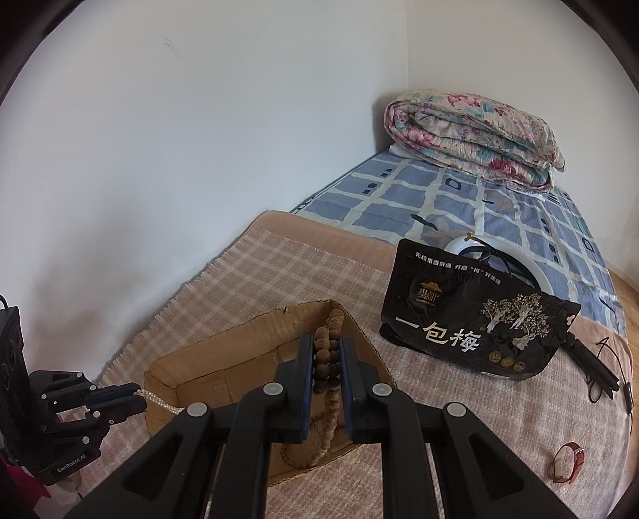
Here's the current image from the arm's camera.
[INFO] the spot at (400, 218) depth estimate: 55.0 centimetres.
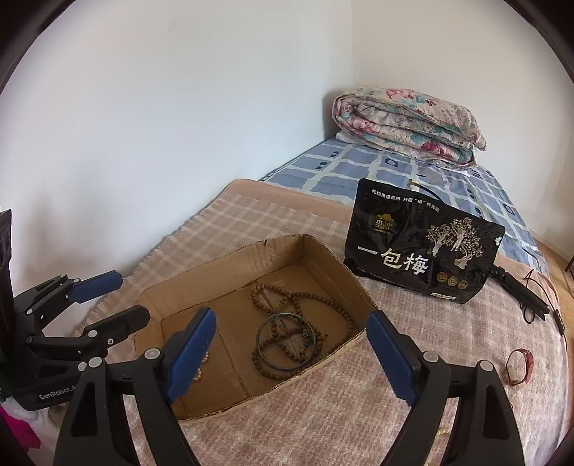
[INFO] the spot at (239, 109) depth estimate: 47.3 centimetres.
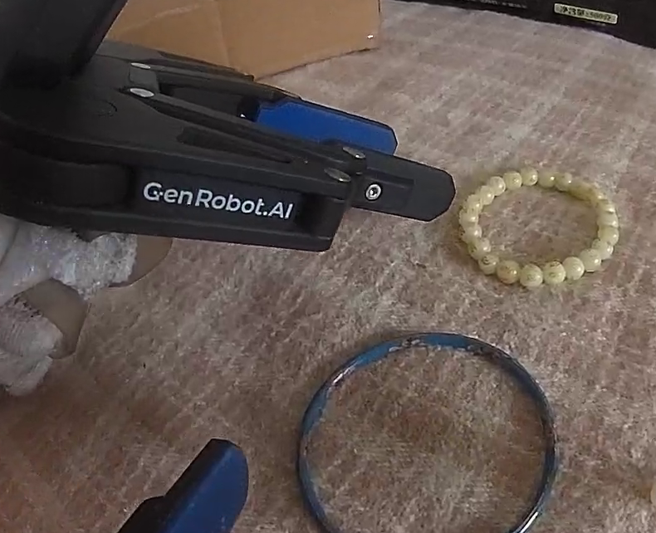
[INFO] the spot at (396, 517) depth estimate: 11.7 centimetres.
